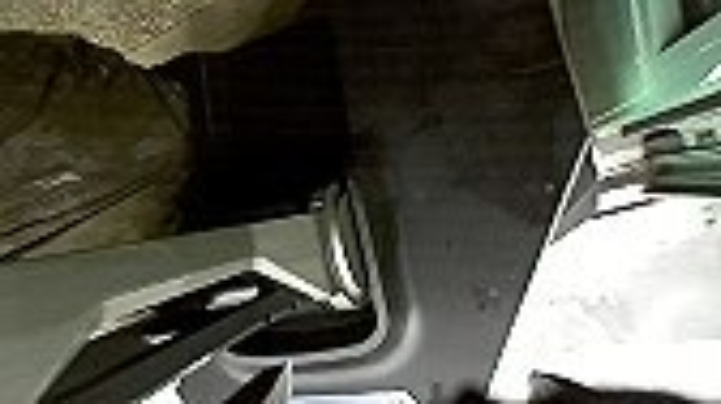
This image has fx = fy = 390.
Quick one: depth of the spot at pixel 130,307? 0.176 m
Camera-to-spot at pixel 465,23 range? 0.392 m
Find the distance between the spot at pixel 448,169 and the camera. 0.390 m
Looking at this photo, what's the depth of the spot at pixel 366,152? 0.418 m
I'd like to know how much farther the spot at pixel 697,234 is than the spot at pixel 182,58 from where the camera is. 0.081 m
